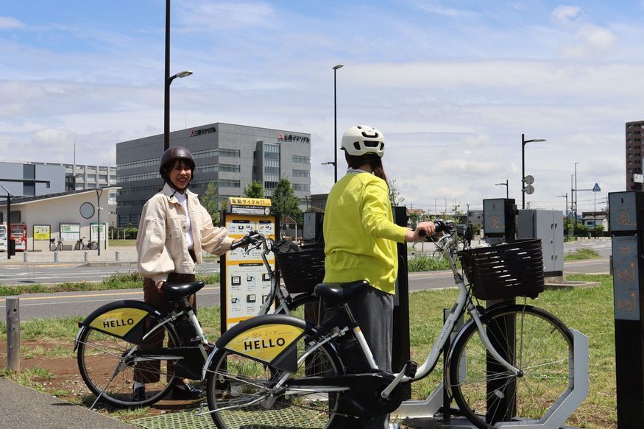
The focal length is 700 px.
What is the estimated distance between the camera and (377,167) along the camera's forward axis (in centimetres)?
452

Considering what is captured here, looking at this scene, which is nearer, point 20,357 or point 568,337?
point 568,337

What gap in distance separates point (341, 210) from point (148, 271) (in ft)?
5.58

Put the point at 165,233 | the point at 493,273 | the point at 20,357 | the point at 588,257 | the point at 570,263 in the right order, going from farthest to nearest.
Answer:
the point at 588,257 > the point at 570,263 > the point at 20,357 > the point at 165,233 > the point at 493,273

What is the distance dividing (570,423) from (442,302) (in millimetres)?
8829

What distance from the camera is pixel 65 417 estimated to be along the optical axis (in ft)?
16.1

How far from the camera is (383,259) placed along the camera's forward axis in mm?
4301

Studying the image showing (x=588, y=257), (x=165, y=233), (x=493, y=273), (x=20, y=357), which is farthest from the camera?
(x=588, y=257)

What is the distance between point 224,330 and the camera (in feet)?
21.6

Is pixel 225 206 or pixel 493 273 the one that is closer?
pixel 493 273

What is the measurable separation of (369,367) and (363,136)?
1423mm

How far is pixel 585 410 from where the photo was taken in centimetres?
529

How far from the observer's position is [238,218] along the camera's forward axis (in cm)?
676

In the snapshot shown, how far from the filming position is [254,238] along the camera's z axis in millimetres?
5386

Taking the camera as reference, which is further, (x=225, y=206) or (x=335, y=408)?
(x=225, y=206)

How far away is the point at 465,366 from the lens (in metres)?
4.44

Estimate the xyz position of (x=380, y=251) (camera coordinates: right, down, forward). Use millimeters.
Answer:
(357, 224, 4290)

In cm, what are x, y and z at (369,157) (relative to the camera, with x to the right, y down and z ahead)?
(30, -36, 447)

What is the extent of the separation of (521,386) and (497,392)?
13.9 inches

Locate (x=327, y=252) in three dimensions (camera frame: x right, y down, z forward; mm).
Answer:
(32, 237, 4444)

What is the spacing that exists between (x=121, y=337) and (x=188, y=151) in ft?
5.27

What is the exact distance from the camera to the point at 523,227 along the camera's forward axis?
218 inches

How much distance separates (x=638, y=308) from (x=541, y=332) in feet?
1.91
